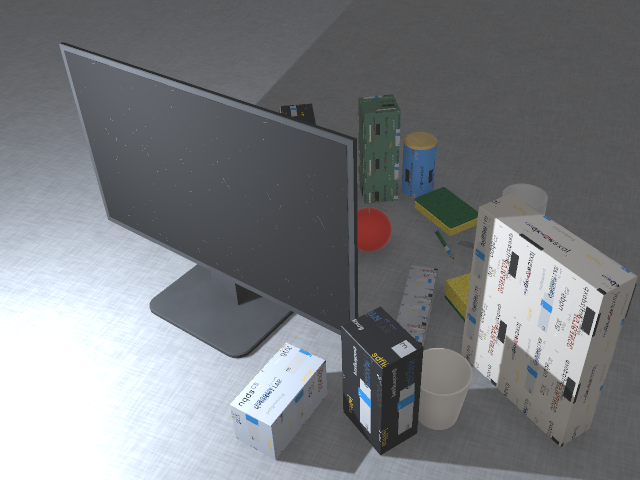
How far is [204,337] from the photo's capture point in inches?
44.88

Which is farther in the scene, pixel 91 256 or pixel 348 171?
pixel 91 256

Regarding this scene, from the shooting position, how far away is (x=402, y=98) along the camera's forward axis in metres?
1.78

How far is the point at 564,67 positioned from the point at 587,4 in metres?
0.49

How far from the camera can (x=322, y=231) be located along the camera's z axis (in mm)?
941

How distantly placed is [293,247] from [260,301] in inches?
9.14

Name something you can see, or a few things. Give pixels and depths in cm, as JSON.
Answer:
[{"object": "cup", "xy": [443, 379], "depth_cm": 101.7}, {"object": "monitor", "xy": [224, 200], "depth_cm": 104.0}]

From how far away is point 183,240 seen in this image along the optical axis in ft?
3.84

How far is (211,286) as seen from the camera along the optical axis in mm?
1237

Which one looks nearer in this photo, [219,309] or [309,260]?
[309,260]

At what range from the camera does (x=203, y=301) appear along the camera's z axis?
3.960 ft

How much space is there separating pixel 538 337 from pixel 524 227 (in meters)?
0.15

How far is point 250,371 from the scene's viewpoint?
3.585 feet

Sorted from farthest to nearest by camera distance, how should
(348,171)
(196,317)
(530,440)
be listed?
(196,317) > (530,440) > (348,171)

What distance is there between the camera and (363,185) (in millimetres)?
1419

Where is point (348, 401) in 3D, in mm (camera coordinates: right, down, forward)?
(40, 227, 992)

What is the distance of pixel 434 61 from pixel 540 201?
770mm

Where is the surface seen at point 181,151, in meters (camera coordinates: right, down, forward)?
(-0.204, -0.130, 1.041)
